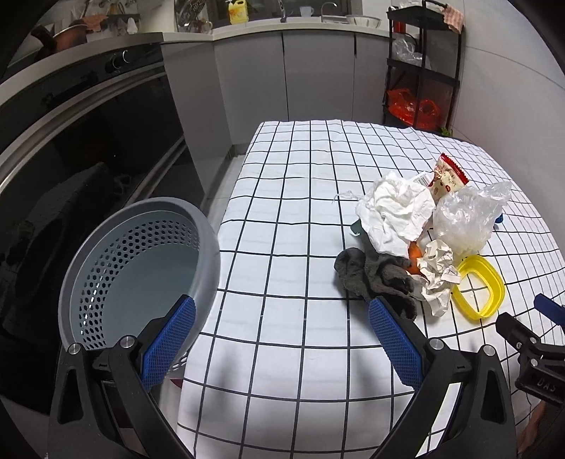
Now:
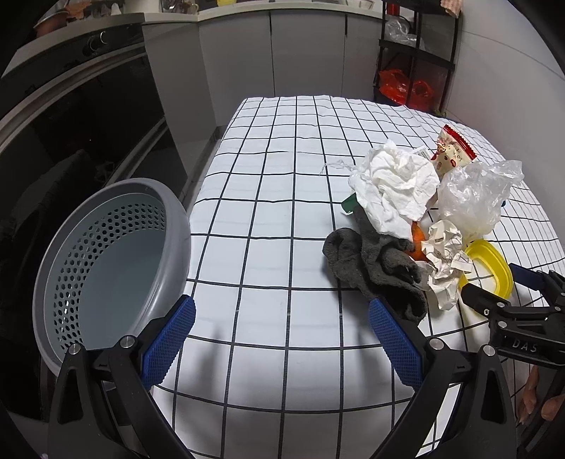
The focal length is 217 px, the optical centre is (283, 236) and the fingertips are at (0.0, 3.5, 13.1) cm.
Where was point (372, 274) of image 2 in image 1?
[372, 284]
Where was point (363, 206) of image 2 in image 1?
[366, 230]
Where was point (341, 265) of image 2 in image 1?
[349, 278]
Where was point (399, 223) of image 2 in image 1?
[397, 243]
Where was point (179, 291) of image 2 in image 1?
[210, 299]
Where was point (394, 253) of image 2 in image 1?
[391, 268]
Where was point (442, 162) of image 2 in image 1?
[438, 188]
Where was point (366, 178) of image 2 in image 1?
[369, 206]
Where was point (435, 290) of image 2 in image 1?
[428, 299]
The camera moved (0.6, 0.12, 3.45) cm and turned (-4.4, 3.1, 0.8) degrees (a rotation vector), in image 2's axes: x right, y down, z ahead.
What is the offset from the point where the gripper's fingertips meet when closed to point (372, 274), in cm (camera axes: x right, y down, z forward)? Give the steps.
Same point in image 1: (372, 284)
Lens distortion: too large to triangulate
Estimated depth ≈ 11.4 cm
Right of the camera ≈ 5.1 cm
Down from the camera ≈ 2.1 cm
From the fingertips = (right, down, depth) - fingertips = (5.1, 2.1, 11.4) - (0.0, 3.5, 13.1) = (5.1, -1.4, -1.7) cm
Between the fingers? no
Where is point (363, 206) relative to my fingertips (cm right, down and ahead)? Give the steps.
Same point in image 1: (366, 230)
Lens distortion: too large to triangulate
Estimated depth ≈ 12.8 cm
Right of the camera ≈ 5.0 cm
Down from the camera ≈ -1.9 cm
From the fingertips = (right, down, depth) - fingertips = (5.0, -1.9, 12.8) - (0.0, 3.5, 13.1) = (5.0, -5.4, -0.3) cm
Between the fingers? no
